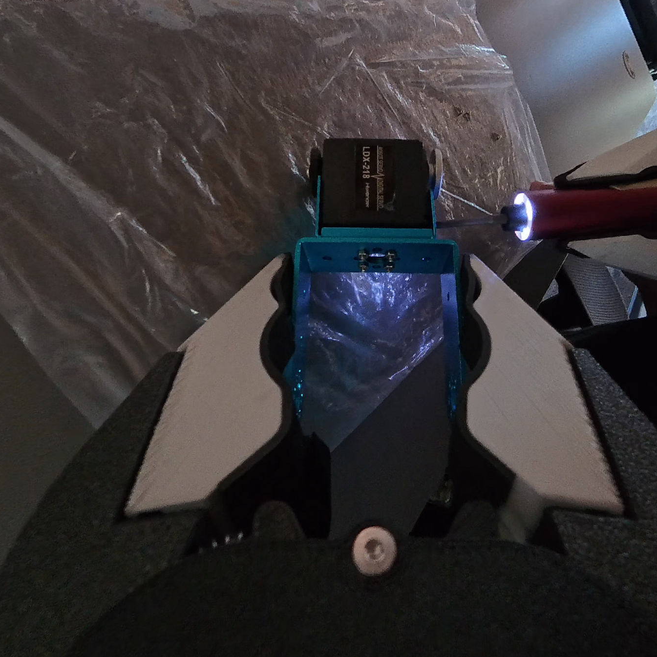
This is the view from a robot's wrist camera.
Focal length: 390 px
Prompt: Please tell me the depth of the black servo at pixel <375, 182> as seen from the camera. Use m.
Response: 0.140

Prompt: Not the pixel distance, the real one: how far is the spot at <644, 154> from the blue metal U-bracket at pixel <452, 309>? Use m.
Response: 0.109

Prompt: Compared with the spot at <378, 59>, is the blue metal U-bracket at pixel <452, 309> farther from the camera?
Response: No

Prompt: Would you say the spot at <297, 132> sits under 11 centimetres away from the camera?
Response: No

